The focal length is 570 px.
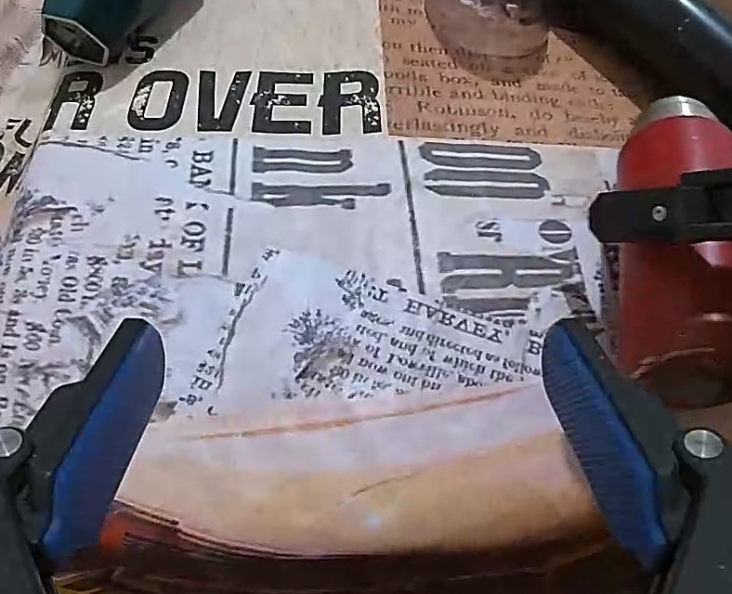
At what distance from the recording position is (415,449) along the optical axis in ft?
0.637

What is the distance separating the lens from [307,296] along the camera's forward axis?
8.45 inches

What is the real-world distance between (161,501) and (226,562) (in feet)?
0.100

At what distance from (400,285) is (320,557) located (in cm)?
10.6

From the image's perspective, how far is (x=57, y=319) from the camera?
19.8cm

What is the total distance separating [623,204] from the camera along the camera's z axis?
17.8 cm

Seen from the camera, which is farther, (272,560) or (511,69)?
(511,69)

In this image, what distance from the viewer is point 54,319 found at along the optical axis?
0.650 feet

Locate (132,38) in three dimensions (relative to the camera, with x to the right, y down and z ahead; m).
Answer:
(-0.129, -0.136, 0.270)

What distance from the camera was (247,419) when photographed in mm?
192

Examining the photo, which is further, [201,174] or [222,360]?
[201,174]

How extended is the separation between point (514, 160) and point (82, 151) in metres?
0.201

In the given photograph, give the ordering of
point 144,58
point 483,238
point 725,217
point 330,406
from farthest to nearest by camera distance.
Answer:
1. point 144,58
2. point 483,238
3. point 330,406
4. point 725,217

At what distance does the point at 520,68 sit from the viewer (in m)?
0.283

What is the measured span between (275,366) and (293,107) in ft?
0.413

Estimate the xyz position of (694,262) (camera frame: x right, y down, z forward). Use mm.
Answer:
(104, -6, 160)

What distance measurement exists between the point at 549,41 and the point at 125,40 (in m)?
0.238

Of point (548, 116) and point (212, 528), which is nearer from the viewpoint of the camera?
point (212, 528)

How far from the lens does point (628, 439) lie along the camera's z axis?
0.263 feet

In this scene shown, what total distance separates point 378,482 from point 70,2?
245mm

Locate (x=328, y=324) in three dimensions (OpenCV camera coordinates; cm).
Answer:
(-1.4, 1.0, 21.0)

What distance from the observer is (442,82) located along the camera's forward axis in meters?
0.271

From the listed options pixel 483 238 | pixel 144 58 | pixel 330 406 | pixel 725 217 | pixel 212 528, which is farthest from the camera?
pixel 144 58
